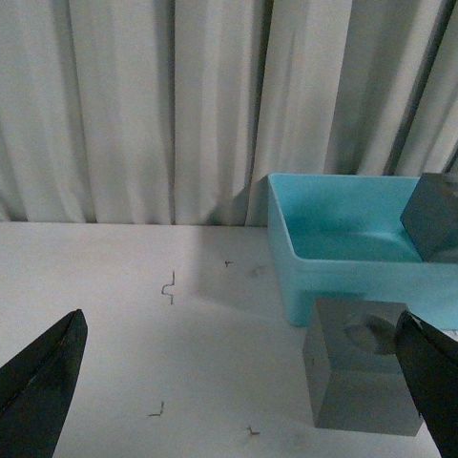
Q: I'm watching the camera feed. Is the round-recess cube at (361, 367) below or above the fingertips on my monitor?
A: below
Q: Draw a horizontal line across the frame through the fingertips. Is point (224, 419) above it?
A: no
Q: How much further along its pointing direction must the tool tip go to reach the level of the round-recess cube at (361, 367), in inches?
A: about 5.3 in
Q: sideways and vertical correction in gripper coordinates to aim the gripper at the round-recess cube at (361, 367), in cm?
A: right 12.3 cm / down 17.7 cm
